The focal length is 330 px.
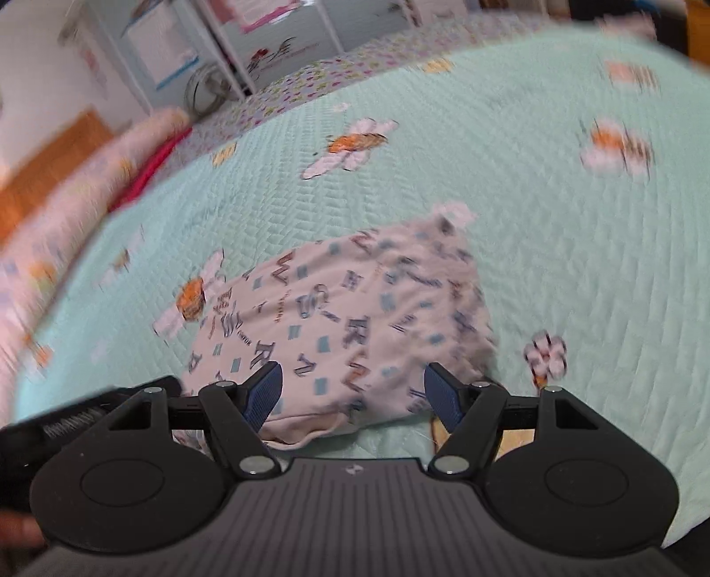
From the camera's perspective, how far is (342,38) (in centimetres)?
181.5

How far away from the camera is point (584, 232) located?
0.235 m

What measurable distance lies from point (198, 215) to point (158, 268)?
131 millimetres

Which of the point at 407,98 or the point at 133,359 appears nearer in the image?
the point at 133,359

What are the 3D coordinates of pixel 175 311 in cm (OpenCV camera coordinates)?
(-24.4, 2.9, 39.8)

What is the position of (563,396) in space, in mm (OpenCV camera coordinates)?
(58, 30, 77)

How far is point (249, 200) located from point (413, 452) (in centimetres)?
46.1

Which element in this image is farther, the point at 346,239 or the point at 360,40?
the point at 360,40

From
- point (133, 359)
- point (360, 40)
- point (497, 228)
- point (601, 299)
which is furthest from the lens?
point (360, 40)

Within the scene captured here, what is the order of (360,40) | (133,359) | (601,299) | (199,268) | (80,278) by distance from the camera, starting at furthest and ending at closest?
(360,40)
(80,278)
(199,268)
(133,359)
(601,299)

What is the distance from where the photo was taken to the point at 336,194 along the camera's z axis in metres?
0.416

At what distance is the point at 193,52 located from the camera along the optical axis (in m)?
1.695

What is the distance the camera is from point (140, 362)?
1.185ft

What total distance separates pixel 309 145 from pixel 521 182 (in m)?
0.397

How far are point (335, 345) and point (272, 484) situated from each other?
0.616ft

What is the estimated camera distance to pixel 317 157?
51.0cm

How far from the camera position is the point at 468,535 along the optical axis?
40 mm

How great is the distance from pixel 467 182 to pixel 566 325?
19.7cm

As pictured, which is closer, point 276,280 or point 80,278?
point 276,280

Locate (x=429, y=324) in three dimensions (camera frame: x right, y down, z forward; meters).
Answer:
(0.046, 0.022, 0.207)

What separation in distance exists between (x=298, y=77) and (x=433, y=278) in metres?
1.273

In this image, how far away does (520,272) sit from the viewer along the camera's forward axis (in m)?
0.240

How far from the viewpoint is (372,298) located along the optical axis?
251 mm
